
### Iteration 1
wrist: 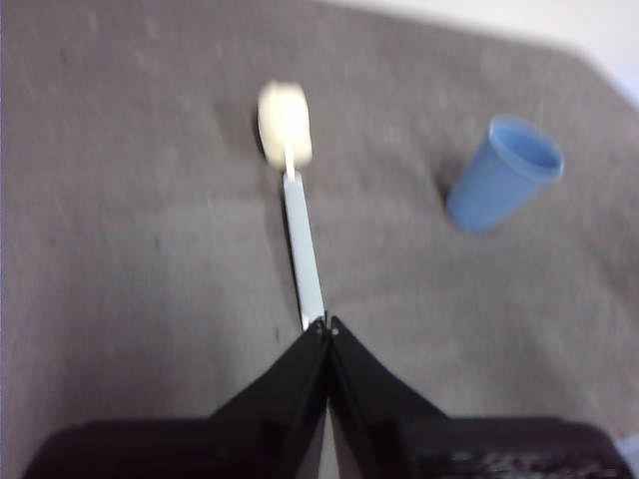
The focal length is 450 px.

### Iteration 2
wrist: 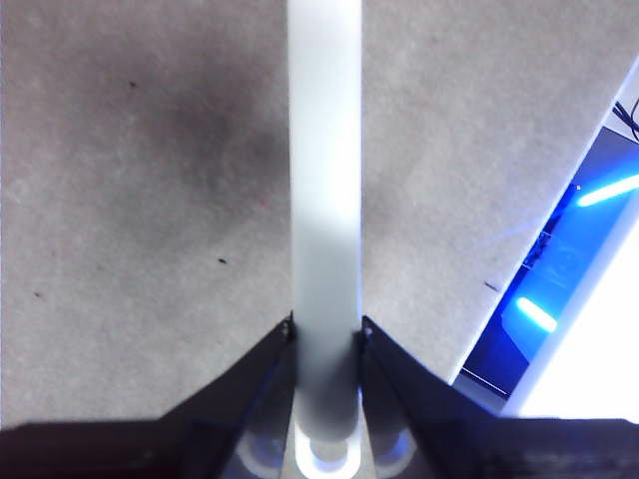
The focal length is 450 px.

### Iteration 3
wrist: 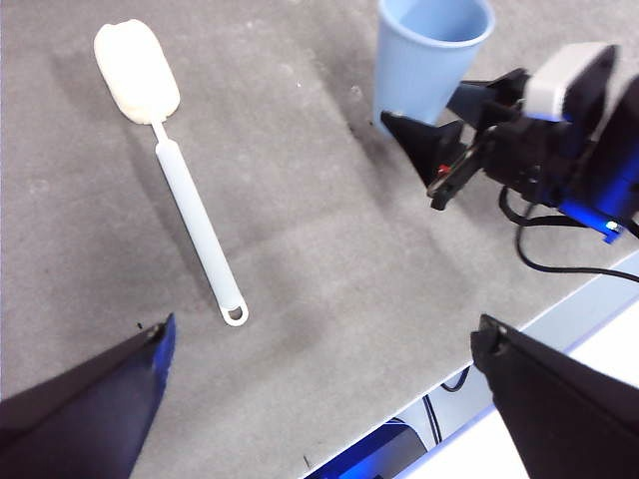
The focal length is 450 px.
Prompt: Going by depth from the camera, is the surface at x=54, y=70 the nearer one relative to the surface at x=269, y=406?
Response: No

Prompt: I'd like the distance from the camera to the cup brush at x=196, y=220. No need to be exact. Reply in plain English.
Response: 36 centimetres from the camera.

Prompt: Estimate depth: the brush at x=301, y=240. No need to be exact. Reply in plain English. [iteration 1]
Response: 40 centimetres.

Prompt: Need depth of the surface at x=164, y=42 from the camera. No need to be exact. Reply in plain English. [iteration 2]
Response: I'd estimate 28 centimetres.

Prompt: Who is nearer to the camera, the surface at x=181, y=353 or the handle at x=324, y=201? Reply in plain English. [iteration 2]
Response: The handle at x=324, y=201 is in front.

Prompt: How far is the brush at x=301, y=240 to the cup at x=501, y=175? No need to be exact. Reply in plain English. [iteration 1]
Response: The distance is about 21 centimetres.

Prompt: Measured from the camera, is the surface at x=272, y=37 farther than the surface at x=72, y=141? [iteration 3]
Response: Yes

